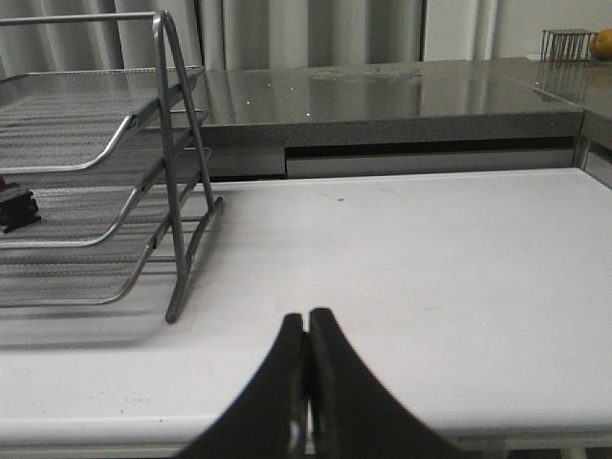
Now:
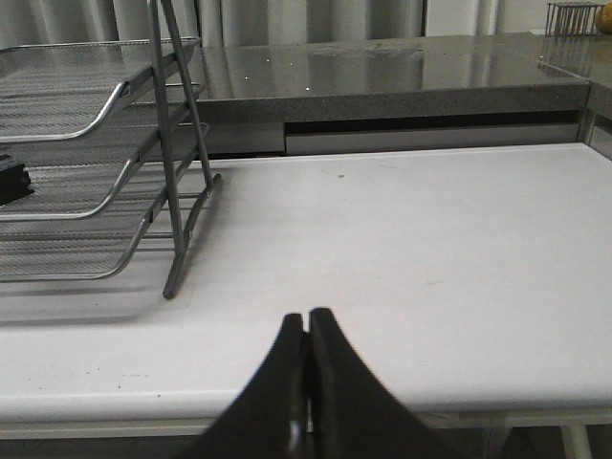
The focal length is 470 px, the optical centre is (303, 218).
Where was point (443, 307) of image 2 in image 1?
[440, 332]
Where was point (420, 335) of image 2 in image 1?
[418, 360]
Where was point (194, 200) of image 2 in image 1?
[197, 223]
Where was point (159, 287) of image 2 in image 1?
[161, 311]
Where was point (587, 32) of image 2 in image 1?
[581, 58]
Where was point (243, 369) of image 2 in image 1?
hidden
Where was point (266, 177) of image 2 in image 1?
[267, 200]
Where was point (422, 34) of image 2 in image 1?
[420, 58]
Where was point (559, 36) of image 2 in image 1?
[554, 62]
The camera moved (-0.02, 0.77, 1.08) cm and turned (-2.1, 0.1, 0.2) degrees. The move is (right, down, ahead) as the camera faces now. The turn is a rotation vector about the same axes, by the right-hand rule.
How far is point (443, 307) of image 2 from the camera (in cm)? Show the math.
Match in image 1: (440, 332)
Lens distortion: small
Without the rotation = (440, 332) rotated by (2.1, -0.1, -0.2) degrees = (438, 313)
Shift in y = 313 - 307 = 6 px, too small to triangulate
Estimated depth ~ 40.5 cm
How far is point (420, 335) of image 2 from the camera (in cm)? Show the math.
Match in image 1: (418, 360)
Lens distortion: small
Without the rotation = (418, 360) rotated by (2.1, -0.1, -0.2) degrees = (416, 341)
Shift in y = 341 - 335 = 6 px, too small to triangulate
Estimated depth ~ 37.7 cm
